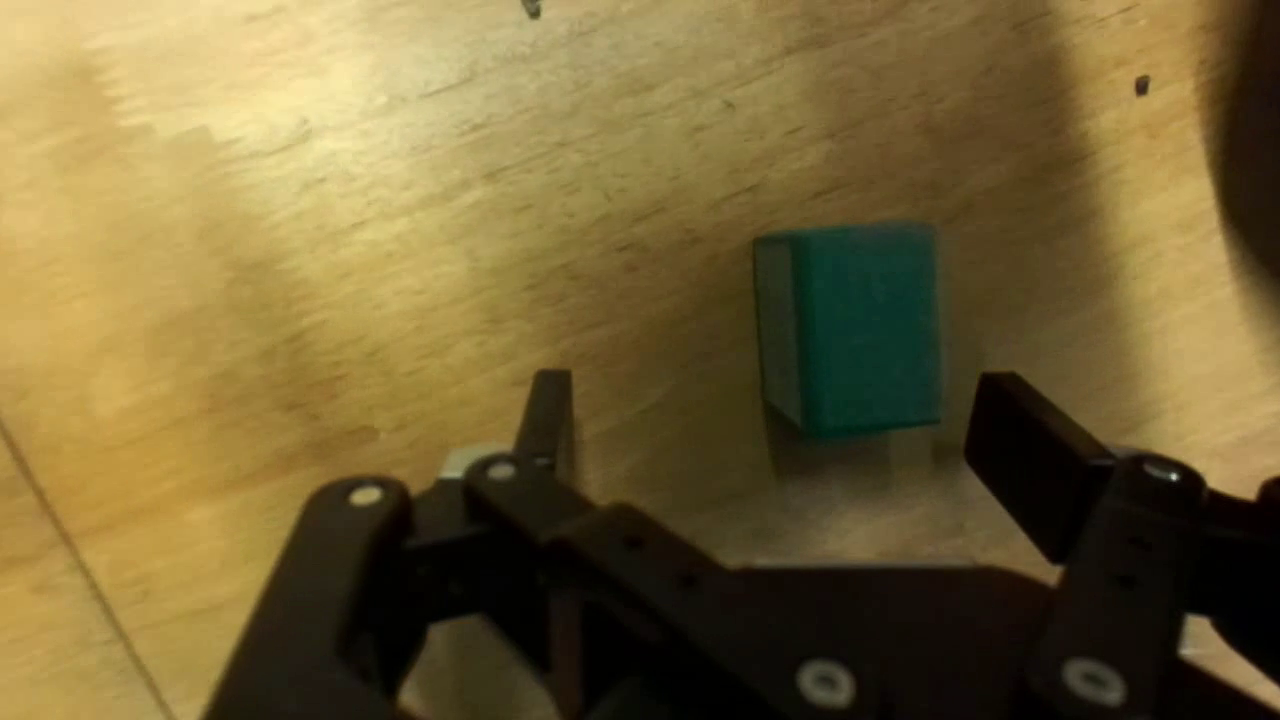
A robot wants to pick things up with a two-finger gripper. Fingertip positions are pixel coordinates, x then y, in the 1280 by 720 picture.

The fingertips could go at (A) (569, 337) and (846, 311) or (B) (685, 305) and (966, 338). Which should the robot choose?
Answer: B

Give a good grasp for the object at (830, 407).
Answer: [[675, 323], [977, 329]]

